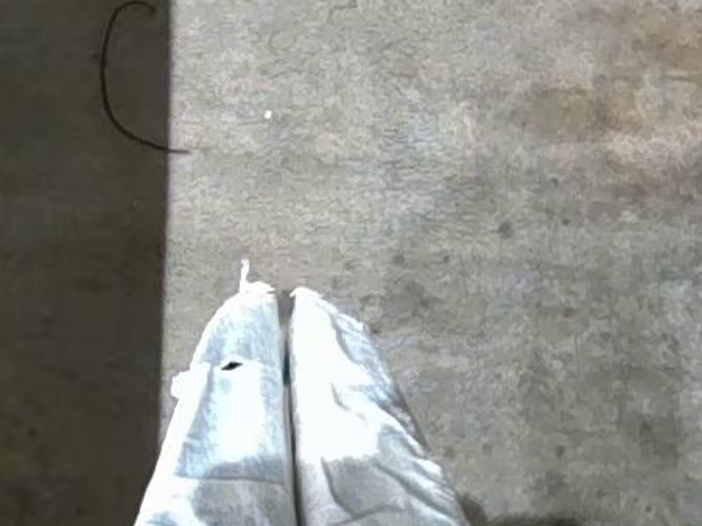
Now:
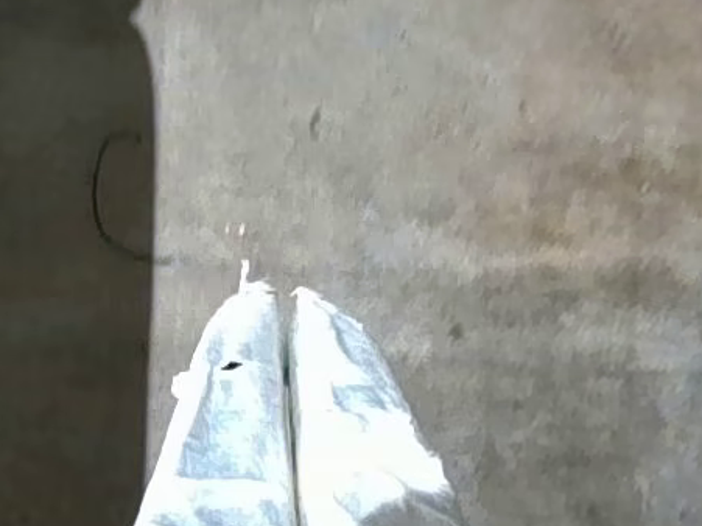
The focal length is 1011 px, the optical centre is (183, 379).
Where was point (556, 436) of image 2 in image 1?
[610, 346]
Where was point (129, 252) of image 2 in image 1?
[143, 141]
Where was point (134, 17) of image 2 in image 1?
out of view
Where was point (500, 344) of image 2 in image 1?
[553, 244]
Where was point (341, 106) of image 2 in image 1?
out of view
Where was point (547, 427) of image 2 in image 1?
[600, 336]
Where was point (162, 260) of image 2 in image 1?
[179, 149]
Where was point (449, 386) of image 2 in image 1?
[494, 291]
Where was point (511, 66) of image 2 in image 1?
out of view
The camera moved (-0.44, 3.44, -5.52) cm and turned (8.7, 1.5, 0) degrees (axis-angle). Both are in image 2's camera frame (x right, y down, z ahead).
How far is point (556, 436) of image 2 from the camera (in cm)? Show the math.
In image 1: (610, 346)
Lens distortion: small
With the camera's turn undone = (610, 346) rotated by (-8.7, -1.5, 0) degrees = (582, 500)
Parallax in y = 500 − 436 = 64 px
Pixels from centre = 500 − 379 = 121 px
Depth = (focal length × move down − pixels from centre × move ahead) ÷ parallax = (1011 × 3.44 − 121 × (-5.52)) ÷ 64 = (3477.84 − (-667.92)) ÷ 64 = 4145.76 ÷ 64 = 64.8 cm
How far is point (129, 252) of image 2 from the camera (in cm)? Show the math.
In image 1: (143, 141)
Lens distortion: small
With the camera's turn undone = (143, 141) rotated by (-8.7, -1.5, 0) degrees = (118, 298)
Parallax in y = 298 − 252 = 46 px
Pixels from centre = 298 − 379 = -81 px
Depth = (focal length × move down − pixels from centre × move ahead) ÷ parallax = (1011 × 3.44 − (-81) × (-5.52)) ÷ 46 = (3477.84 − 447.12) ÷ 46 = 3030.72 ÷ 46 = 65.9 cm
